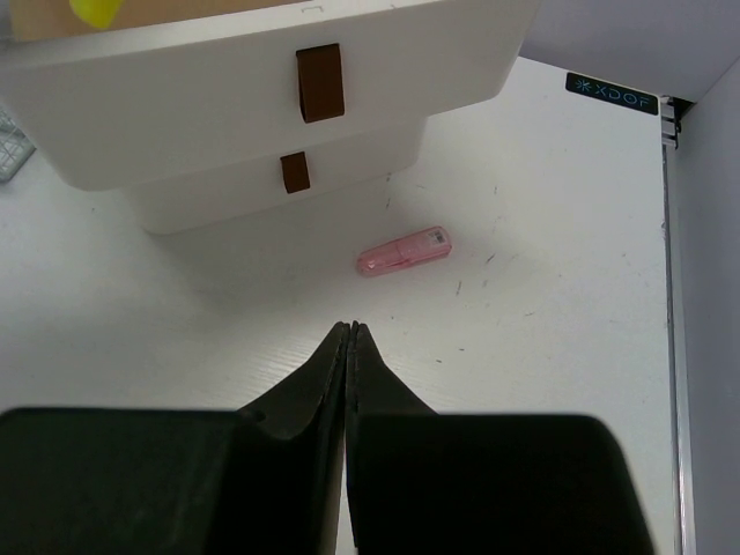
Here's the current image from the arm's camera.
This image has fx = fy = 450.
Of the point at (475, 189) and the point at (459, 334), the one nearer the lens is the point at (459, 334).
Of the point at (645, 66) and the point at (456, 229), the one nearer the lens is the point at (456, 229).
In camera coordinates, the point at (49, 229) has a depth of 38.4 cm.
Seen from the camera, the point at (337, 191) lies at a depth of 42.8 cm.
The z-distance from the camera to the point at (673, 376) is 37.9 cm.
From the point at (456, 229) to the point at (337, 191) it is 11.7 cm.
